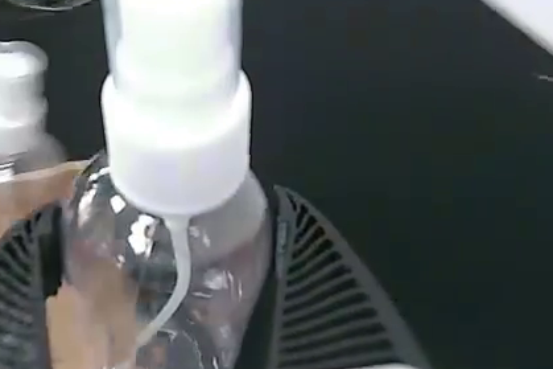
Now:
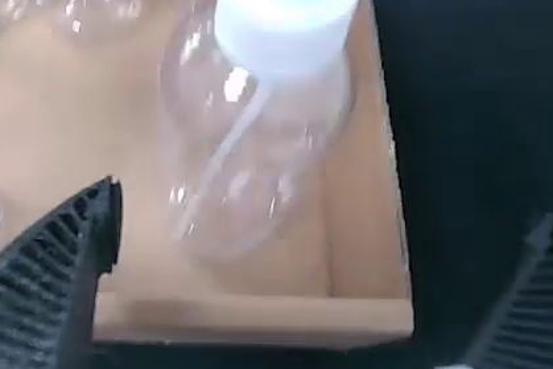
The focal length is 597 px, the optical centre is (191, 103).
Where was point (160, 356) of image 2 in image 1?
out of view
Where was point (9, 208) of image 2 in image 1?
out of view
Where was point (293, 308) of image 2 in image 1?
out of view
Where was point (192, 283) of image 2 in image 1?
out of view
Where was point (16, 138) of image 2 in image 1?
out of view
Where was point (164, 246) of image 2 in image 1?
out of view
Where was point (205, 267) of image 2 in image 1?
out of view
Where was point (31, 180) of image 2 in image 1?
out of view
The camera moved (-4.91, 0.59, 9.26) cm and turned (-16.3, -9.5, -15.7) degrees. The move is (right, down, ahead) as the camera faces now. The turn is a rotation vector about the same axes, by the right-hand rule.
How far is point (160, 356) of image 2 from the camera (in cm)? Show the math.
Match in image 1: out of view, so can't triangulate
Depth ~ 17.9 cm
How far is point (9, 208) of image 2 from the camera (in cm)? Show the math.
Match in image 1: out of view, so can't triangulate
Depth ~ 18.9 cm
